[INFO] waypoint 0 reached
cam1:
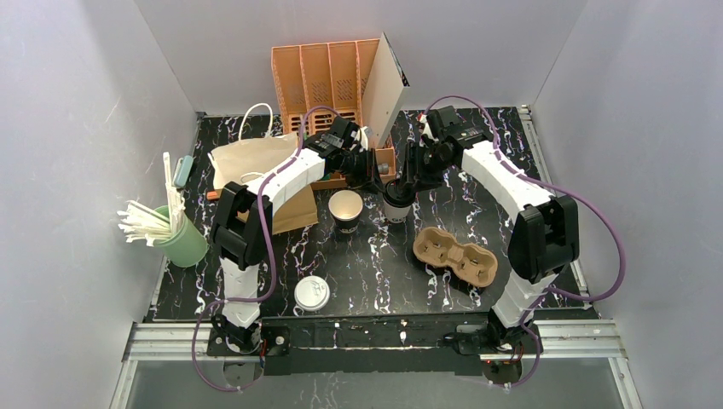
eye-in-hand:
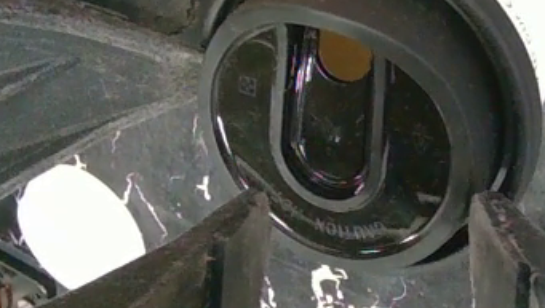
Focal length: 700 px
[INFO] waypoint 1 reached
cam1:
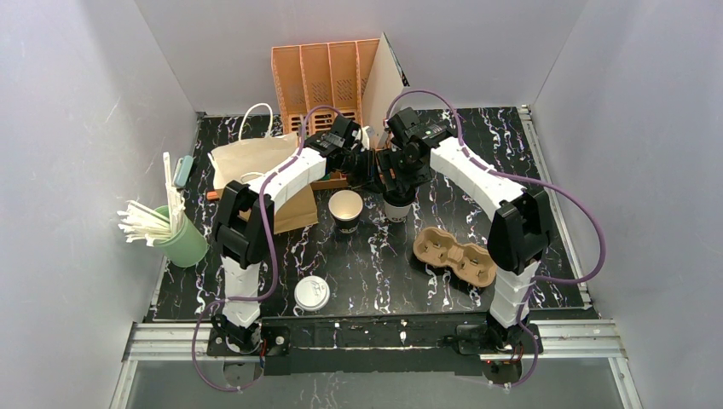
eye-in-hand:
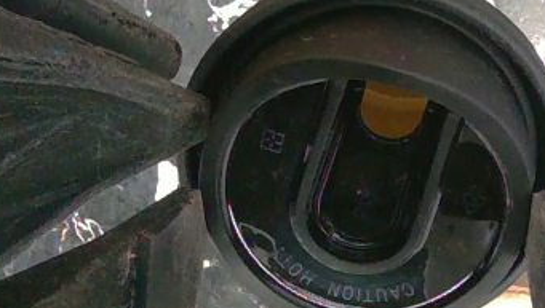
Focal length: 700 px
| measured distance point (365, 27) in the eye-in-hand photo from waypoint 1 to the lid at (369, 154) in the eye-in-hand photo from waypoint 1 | 2.7 centimeters |
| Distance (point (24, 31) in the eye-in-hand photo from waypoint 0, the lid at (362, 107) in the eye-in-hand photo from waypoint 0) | 7.1 centimeters |
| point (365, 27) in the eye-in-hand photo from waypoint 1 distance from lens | 13.5 centimeters |
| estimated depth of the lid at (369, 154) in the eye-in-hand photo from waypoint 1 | 14.6 centimeters |
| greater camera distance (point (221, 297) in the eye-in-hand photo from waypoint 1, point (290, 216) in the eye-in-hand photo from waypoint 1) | point (221, 297) in the eye-in-hand photo from waypoint 1 |
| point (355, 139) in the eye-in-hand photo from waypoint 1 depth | 14.5 centimeters |
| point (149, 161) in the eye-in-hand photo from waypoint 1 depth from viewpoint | 14.8 centimeters |
